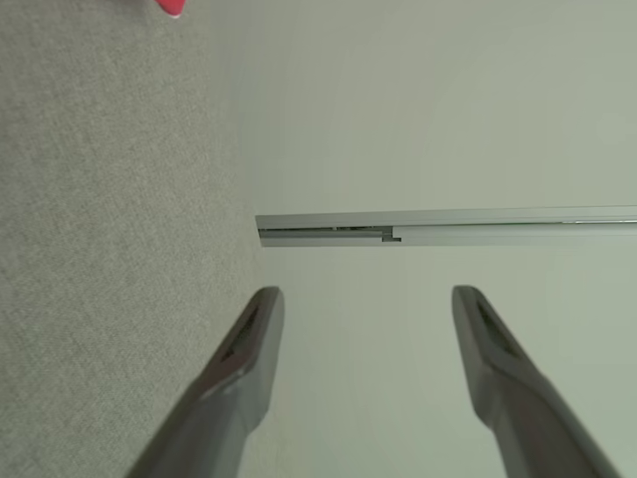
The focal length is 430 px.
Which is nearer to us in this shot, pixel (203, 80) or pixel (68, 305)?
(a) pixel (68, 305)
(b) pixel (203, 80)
(a)
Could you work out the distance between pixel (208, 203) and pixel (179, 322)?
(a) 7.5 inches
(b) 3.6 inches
(b)
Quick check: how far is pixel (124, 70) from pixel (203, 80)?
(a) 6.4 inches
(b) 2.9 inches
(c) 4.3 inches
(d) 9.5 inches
(c)
